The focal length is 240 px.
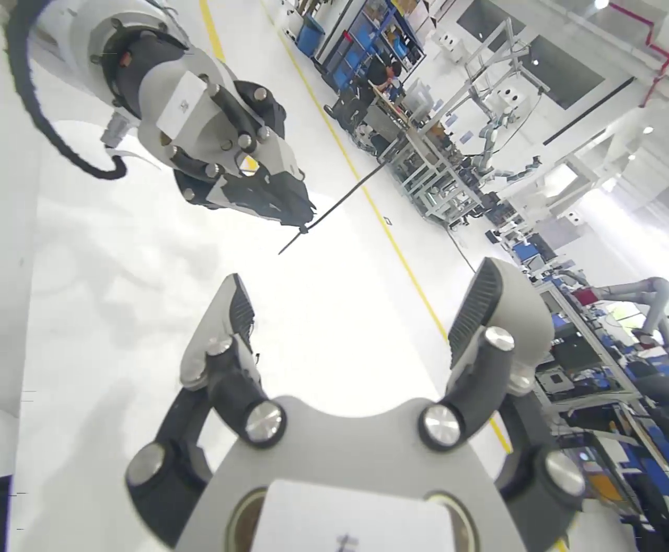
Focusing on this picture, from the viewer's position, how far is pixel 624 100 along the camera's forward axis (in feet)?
13.76

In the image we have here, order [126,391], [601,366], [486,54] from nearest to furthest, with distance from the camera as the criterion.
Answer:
[126,391] → [601,366] → [486,54]

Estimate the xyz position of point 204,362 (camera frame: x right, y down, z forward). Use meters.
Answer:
(-0.050, 0.035, 0.077)

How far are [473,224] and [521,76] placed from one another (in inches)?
113.15

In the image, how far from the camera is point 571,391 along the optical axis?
265.9 centimetres

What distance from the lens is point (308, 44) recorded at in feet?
13.82

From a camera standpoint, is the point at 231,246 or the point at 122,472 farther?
the point at 231,246

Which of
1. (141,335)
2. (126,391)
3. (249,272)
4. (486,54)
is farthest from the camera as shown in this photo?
(486,54)

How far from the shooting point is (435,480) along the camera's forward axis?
0.157 feet

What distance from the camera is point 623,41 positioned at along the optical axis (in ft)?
12.30

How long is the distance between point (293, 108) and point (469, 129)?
3248 millimetres

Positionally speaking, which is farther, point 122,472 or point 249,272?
point 249,272

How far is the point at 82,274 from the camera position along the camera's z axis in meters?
0.25

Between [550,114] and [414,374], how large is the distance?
6424 mm

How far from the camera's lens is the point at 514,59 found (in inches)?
144.43

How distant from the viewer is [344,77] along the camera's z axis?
4.30 meters

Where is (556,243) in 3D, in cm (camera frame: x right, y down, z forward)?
(444.9, -31.2, 511.5)

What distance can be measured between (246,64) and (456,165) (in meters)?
3.25

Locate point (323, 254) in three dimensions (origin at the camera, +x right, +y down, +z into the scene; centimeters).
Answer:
(-7.4, -0.9, 56.7)

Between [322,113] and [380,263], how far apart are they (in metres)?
2.65

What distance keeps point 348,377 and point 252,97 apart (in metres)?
0.42

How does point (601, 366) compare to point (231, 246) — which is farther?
point (601, 366)

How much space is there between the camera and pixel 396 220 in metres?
3.11
